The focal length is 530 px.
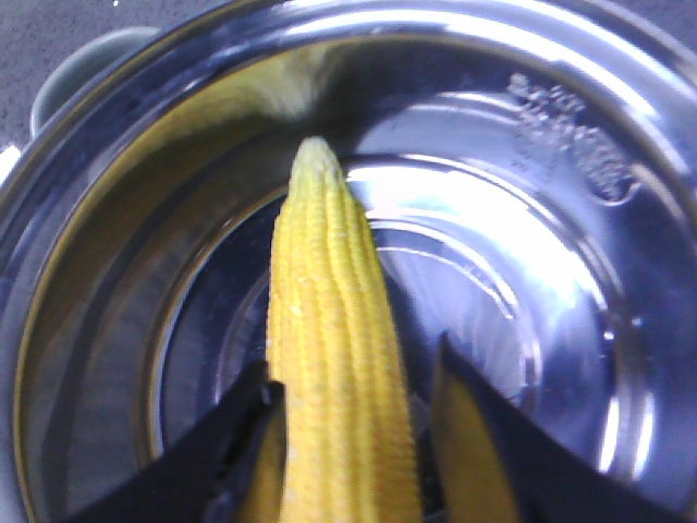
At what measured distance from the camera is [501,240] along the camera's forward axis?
0.23 m

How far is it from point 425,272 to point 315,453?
0.16 metres

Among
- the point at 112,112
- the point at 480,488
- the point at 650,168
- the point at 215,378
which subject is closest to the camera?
the point at 480,488

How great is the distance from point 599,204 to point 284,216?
118mm

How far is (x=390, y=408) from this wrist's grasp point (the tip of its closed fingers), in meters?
0.02

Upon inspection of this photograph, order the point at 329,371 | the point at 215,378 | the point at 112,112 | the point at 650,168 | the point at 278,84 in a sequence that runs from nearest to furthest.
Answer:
the point at 329,371 < the point at 650,168 < the point at 112,112 < the point at 278,84 < the point at 215,378

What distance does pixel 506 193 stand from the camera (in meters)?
0.23

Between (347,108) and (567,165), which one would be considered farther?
(347,108)

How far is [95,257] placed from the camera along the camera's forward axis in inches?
7.89

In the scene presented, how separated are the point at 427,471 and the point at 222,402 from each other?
0.04 meters

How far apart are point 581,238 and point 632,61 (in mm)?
68

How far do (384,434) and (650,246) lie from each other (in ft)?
0.42

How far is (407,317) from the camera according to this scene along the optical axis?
0.23m

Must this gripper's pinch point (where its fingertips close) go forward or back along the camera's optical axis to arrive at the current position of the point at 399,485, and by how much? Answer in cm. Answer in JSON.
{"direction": "back", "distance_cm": 2.5}

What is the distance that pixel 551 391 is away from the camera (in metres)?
0.20

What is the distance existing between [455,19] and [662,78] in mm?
67

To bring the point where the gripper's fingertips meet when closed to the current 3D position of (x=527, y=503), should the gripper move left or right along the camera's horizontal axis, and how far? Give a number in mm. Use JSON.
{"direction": "right", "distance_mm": 18}

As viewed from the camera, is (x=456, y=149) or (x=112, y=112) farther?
(x=456, y=149)

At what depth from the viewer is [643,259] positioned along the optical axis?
0.18 metres

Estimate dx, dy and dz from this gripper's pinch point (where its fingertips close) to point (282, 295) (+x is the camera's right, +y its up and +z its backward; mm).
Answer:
(-17, 22, -3)

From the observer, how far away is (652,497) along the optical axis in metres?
0.15

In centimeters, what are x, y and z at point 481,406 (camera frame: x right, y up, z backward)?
(2.2, -2.6, -8.7)

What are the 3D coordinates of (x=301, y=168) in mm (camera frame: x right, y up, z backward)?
(-13, 24, -159)

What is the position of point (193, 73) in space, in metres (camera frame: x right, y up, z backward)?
(-0.056, 0.064, -0.198)

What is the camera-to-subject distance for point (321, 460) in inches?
3.58

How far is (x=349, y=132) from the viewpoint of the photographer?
0.773ft
